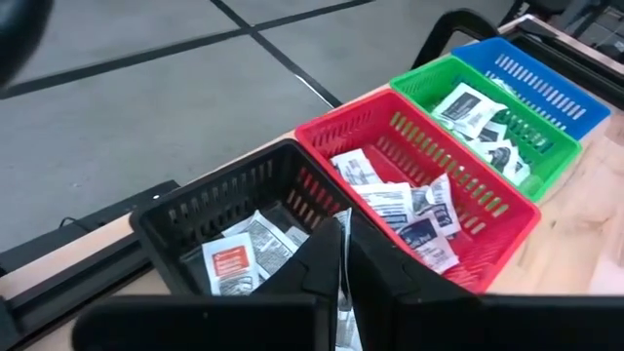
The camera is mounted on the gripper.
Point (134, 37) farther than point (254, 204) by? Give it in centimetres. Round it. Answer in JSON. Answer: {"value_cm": 150}
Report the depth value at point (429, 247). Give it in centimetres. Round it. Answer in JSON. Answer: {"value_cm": 23}
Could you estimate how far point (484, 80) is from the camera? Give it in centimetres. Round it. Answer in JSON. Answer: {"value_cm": 32}
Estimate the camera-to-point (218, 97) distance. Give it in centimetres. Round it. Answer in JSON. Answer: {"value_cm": 158}
